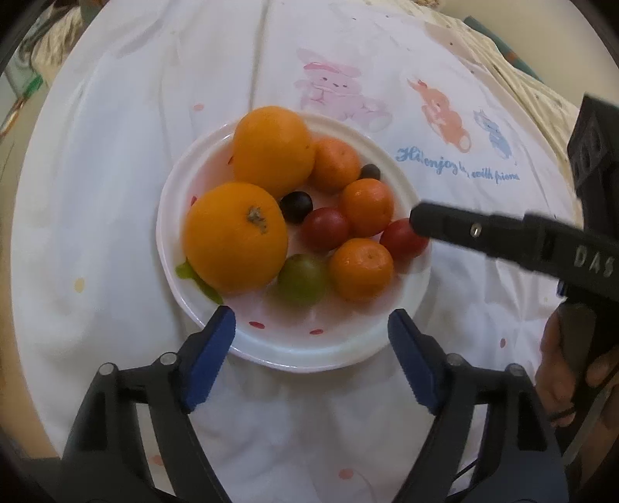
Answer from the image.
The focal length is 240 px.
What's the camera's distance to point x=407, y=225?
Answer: Approximately 16.0 centimetres.
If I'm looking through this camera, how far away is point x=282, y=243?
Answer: About 12.6 centimetres from the camera.
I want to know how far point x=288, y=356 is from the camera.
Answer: Around 12.1 centimetres.
